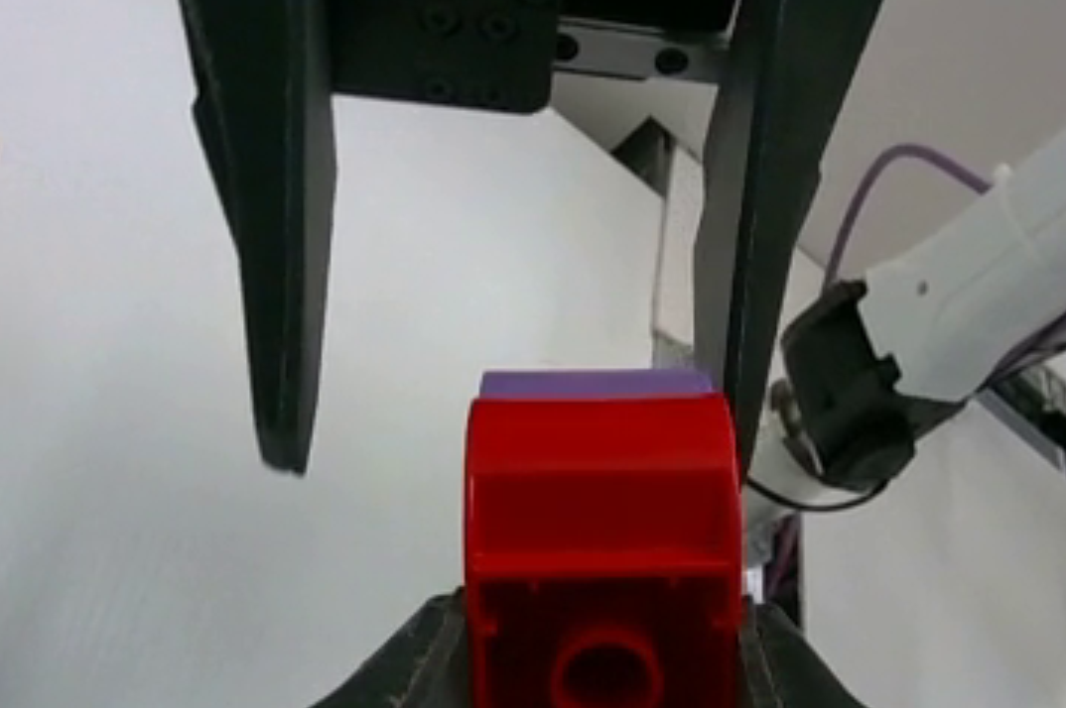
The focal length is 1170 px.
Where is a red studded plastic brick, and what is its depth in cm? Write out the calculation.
Pixel: (602, 495)
Endpoints: (468, 620), (736, 620)
Apparent size = 736 - 468 = 268 px
True size ~ 3.1 cm
Distance from the camera = focal length * true size / apparent size = 1170 * 3.1 / 268 = 13.5 cm
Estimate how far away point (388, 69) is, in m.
0.201
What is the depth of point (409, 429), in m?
0.539
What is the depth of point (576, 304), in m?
0.677
